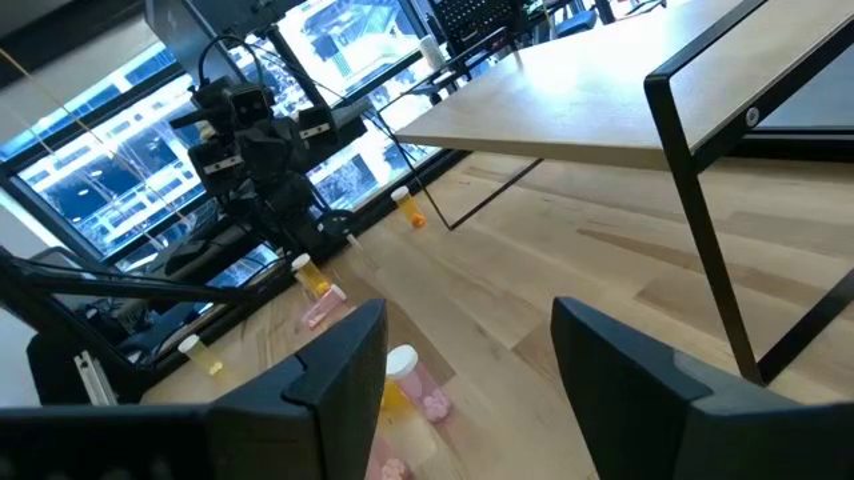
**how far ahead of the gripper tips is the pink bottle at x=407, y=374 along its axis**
15.2 cm

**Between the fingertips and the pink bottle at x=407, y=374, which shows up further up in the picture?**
the fingertips

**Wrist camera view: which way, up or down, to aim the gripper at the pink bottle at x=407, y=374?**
down

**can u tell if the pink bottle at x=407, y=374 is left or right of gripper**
left

